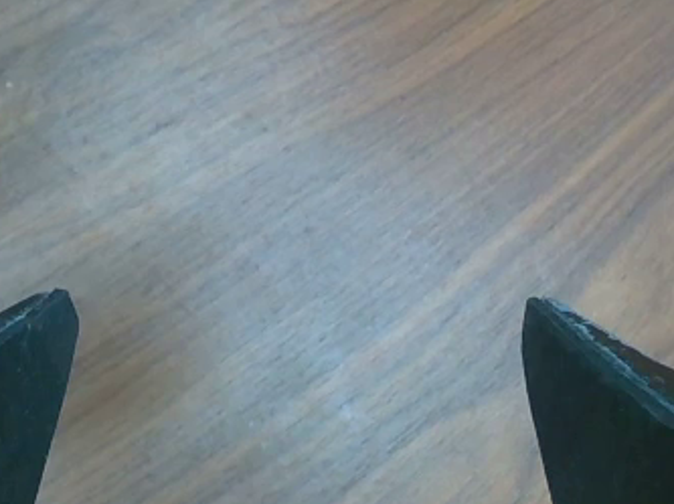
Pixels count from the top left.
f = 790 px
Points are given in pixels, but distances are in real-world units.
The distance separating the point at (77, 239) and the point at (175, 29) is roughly 3.1 inches.
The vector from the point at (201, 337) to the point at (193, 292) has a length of 0.6 inches.
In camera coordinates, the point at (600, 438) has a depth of 4.2 inches.
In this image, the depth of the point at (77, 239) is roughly 10.0 inches.
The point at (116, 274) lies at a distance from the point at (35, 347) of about 5.1 inches.
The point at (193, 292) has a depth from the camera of 10.5 inches.
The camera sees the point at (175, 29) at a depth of 10.5 inches.
